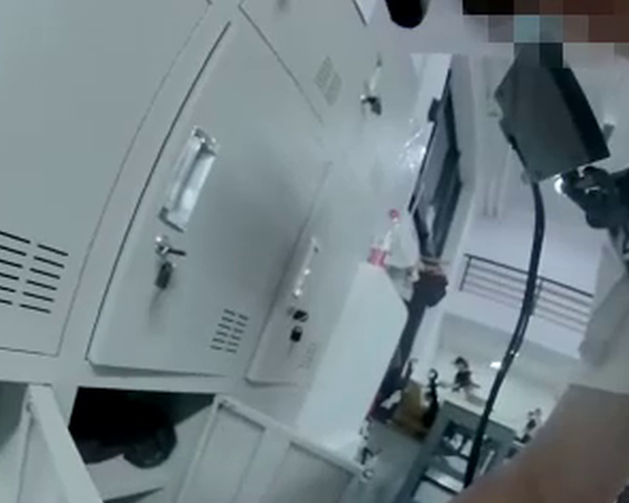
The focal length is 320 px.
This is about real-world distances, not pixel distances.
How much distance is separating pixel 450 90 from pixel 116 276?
16.295 ft

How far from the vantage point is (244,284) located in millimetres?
462

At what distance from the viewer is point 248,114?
16.48 inches

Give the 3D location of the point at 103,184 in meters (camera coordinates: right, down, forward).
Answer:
(-0.191, -0.074, 0.273)

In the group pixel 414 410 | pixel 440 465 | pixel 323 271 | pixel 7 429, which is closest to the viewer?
pixel 7 429

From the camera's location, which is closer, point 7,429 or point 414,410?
point 7,429

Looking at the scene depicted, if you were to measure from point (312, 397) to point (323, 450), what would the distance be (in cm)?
36.1

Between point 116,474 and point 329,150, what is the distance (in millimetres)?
689

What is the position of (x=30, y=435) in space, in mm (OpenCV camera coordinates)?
(-279, 165, 203)

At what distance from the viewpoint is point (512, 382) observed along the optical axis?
5040mm

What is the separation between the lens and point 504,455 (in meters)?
1.27

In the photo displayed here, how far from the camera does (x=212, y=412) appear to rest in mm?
449

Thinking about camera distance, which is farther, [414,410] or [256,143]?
[414,410]

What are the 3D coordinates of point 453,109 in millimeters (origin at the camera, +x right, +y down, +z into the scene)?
(1906, -1998, 4542)

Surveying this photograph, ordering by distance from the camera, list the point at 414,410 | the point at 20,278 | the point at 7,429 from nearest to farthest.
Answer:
1. the point at 20,278
2. the point at 7,429
3. the point at 414,410

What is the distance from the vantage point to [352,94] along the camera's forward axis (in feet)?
2.12

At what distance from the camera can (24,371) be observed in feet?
0.68

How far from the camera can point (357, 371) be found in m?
0.90

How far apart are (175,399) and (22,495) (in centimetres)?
32.7

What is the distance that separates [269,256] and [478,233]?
6252mm

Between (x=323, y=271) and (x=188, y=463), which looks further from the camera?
(x=323, y=271)

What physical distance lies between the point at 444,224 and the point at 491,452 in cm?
432.2

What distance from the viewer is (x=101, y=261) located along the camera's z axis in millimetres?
278
